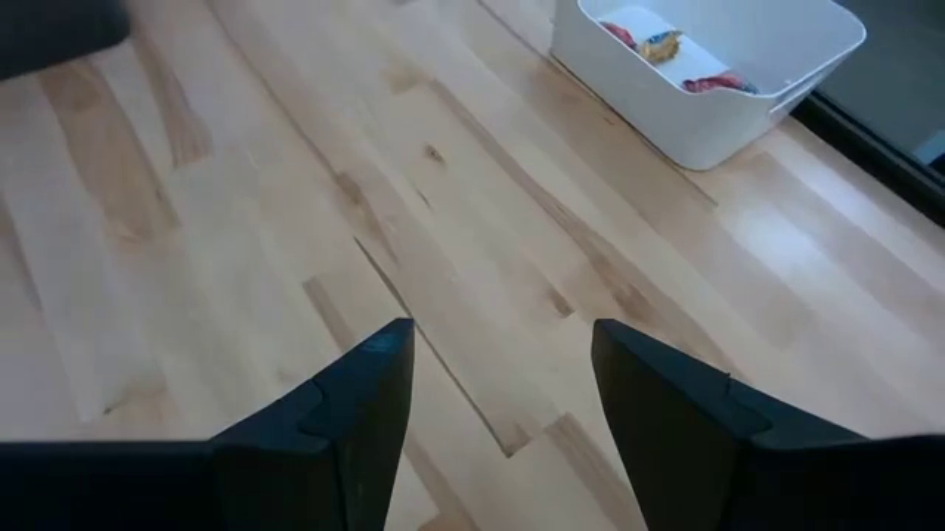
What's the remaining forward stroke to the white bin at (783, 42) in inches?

12.3

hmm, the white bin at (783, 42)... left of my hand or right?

right

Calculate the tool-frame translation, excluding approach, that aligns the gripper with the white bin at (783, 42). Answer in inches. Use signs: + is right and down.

9.1, -3.6

